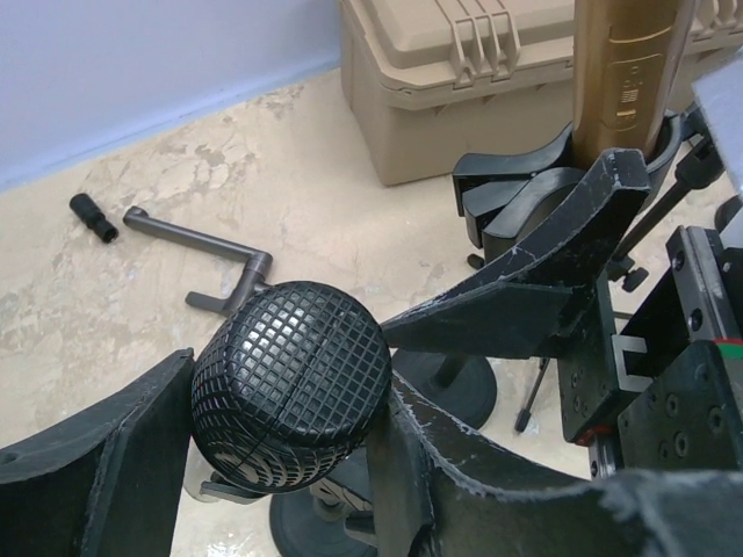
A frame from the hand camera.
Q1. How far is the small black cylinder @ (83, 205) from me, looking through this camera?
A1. 61.0 cm, roughly.

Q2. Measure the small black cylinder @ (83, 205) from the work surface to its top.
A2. Its top is 2.5 cm up.

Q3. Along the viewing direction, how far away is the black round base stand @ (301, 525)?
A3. Looks like 44.0 cm.

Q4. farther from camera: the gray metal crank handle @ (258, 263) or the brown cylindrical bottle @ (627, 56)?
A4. The gray metal crank handle, I'd say.

